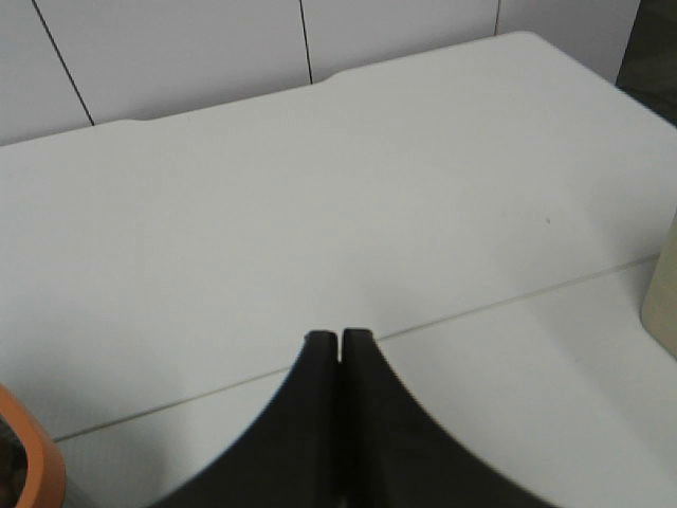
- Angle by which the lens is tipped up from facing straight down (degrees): 45°
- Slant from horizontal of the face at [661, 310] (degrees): 89°
